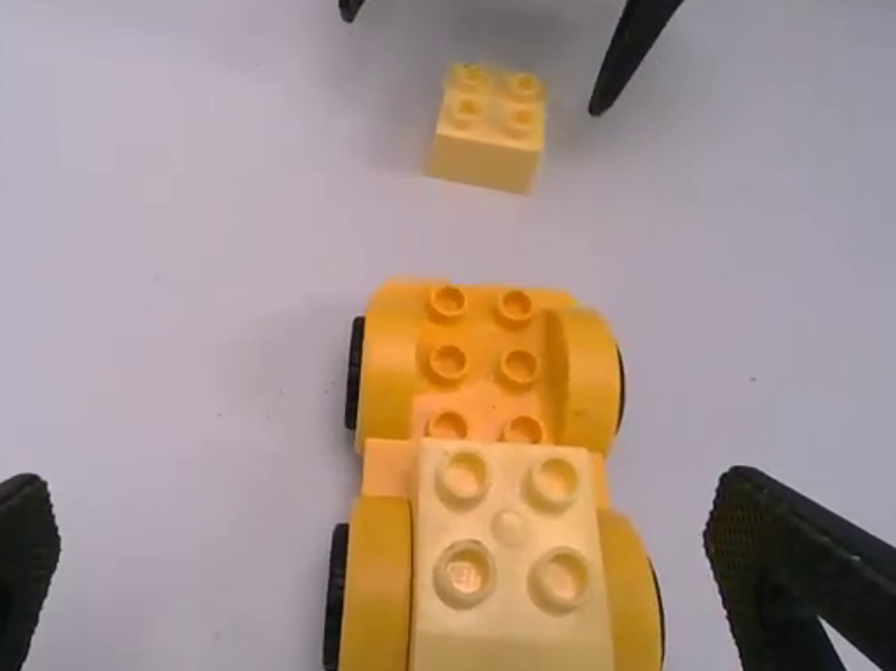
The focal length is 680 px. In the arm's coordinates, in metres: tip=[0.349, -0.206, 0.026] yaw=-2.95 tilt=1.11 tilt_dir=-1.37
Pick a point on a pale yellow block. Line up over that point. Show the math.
Pale yellow block: at (509, 631)
Where the gripper would land: (385, 568)
Offset right in the picture ≈ 0.020 m
Offset up in the picture ≈ -0.010 m
Picture right, in the arm's axes = (cos(yaw), sin(yaw)) = (cos(-2.95), sin(-2.95)) = (-0.982, -0.190)
Picture up, in the arm's axes = (-sin(yaw), cos(yaw)) = (0.190, -0.982)
Move = offset right · picture right + offset up · picture up = 0.020 · (-0.982, -0.190) + (-0.010) · (0.190, -0.982) = (-0.022, 0.006) m
Goal = tip + move = (0.349, -0.206) + (-0.022, 0.006) = (0.327, -0.200) m
Length of the move = √((-0.022)² + 0.006²) = 0.023 m
Lined up already (within 0.02 m)? 0.023 ≥ 0.02, so no
